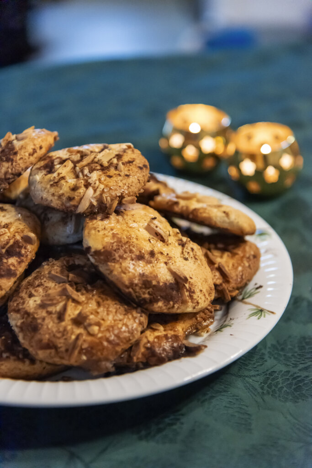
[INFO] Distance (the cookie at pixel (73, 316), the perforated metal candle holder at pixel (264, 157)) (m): 0.264
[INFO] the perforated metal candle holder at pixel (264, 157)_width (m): 0.071
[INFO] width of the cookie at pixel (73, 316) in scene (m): 0.079
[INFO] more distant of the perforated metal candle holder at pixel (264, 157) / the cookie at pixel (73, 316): perforated metal candle holder
